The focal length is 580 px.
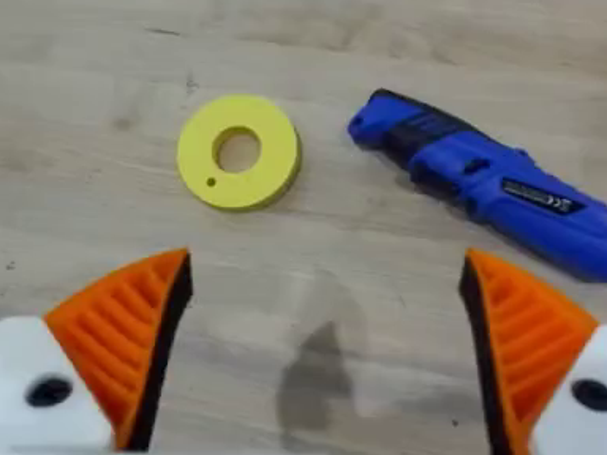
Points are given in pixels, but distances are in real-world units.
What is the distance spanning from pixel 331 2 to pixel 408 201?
17.9 cm

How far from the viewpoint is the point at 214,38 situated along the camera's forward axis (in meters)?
0.471

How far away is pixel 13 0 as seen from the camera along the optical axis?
503 millimetres

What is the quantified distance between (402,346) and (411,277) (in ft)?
0.159

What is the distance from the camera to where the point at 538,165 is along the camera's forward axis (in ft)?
1.356

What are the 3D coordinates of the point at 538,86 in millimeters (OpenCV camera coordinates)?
(174, -105, 429)

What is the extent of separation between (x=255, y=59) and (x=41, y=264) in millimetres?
228

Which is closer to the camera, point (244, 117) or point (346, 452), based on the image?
point (346, 452)

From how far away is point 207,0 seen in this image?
0.481 metres

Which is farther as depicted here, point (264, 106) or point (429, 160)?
point (264, 106)

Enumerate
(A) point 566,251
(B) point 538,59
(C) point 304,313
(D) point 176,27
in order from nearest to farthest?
1. (A) point 566,251
2. (C) point 304,313
3. (B) point 538,59
4. (D) point 176,27

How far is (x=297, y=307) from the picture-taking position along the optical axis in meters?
0.406

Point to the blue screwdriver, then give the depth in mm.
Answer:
(500, 191), 367 mm

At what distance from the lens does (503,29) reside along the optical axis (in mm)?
444

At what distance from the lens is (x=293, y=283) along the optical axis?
410 mm

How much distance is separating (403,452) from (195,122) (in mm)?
275

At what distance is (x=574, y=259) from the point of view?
36.1cm

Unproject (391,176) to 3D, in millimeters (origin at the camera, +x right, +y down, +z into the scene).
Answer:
(64, -38, 423)
